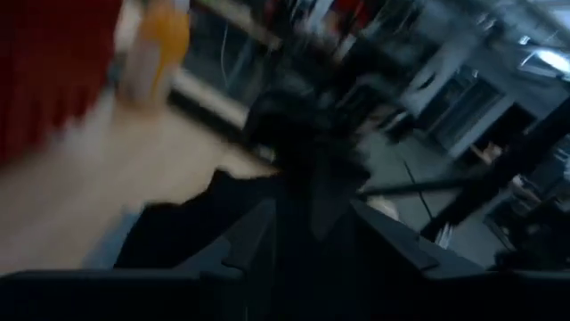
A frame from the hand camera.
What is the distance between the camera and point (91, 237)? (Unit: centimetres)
Approx. 30.5 centimetres.
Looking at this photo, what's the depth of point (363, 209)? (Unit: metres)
Approx. 0.095 metres.
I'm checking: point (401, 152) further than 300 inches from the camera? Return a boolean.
False
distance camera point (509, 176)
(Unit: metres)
Approx. 0.562 metres.
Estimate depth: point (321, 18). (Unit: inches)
Approx. 99.8 inches.
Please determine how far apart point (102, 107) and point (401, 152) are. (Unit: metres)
Approx. 5.294 metres.
